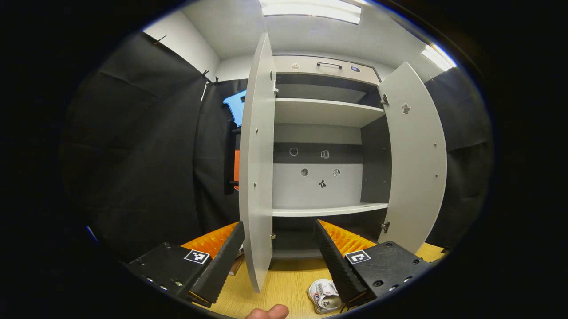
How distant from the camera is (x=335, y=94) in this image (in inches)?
23.66

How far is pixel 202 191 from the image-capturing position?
780mm

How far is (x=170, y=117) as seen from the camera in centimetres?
58.5

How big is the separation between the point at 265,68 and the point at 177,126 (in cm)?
69.3

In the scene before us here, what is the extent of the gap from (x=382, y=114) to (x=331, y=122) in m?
0.265

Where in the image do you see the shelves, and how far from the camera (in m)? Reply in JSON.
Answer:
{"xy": [328, 210], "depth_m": 0.456}

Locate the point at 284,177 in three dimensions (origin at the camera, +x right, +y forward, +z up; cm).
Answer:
(0.9, 69.7, -8.9)

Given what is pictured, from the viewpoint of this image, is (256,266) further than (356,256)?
Yes

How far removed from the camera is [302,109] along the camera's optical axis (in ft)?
1.706

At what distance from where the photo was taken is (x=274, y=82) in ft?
1.330

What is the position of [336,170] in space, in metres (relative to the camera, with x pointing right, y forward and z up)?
(0.278, 0.703, -0.058)

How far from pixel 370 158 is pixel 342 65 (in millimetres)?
522

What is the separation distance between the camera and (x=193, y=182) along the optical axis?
29.48 inches

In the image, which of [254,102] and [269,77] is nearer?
[254,102]

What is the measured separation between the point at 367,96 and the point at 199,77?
1.101 m

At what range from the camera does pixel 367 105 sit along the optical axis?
57.0 centimetres

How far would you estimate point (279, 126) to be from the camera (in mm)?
697

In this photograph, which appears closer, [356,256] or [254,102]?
[356,256]
